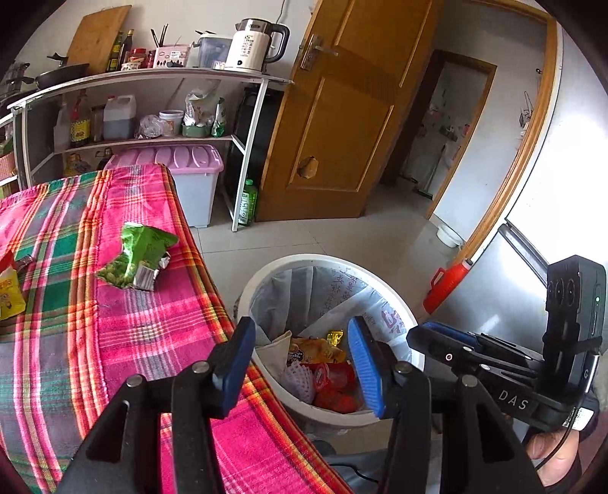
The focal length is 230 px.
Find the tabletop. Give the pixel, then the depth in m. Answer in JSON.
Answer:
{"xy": [125, 342], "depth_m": 0.132}

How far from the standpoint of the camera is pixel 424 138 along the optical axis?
2.500 m

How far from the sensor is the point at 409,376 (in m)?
0.068

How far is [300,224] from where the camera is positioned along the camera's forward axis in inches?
52.56

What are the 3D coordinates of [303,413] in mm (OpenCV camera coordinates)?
(3, 133, 174)

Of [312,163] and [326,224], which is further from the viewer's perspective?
[326,224]

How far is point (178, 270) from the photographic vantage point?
201 millimetres

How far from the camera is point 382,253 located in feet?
4.544

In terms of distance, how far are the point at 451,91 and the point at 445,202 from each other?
71.35 inches

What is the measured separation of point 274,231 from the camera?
1210mm

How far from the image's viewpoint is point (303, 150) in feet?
3.423

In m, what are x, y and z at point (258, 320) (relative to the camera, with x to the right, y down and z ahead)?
(-0.057, 0.081, 0.310)

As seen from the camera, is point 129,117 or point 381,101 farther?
point 381,101

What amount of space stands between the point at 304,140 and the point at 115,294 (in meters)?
1.058

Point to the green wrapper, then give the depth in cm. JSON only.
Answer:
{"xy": [136, 258], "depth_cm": 16.5}

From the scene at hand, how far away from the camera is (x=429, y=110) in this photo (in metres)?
2.214

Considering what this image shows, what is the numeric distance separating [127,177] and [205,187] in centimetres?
63.9

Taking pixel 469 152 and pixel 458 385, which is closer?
pixel 458 385

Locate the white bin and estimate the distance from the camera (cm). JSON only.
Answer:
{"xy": [395, 304], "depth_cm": 32.9}

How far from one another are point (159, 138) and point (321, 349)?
3.582 feet
